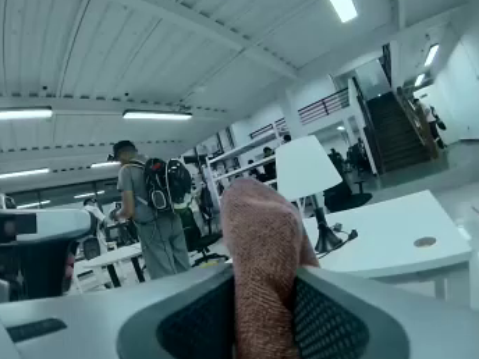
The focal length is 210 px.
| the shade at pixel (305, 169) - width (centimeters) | 17.1 |
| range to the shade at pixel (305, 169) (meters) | 0.626 |
